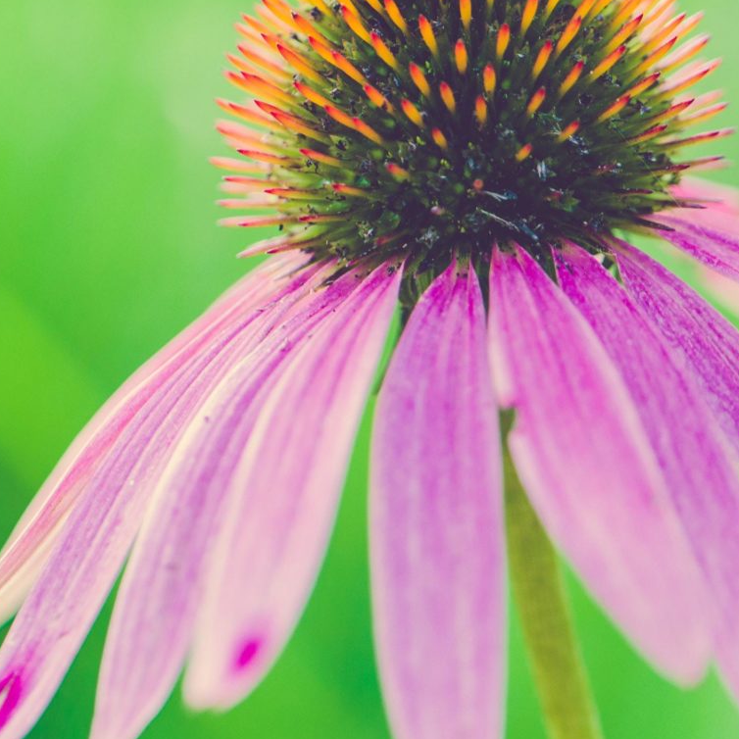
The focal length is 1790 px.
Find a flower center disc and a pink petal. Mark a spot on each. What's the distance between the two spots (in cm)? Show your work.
Flower center disc: pixel (460, 69), depth ≈ 11.5 cm
Pink petal: pixel (73, 483), depth ≈ 11.5 cm
Difference in the image plane ≈ 3.7 cm
Depth difference = 11.5 - 11.5 = 0.0 cm
Straight-line distance = √(difference in the image plane² + depth difference²) = √(3.7² + 0.0²) = 3.7 cm
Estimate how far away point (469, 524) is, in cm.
8.8
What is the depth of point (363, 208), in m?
0.116
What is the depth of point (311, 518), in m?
0.088
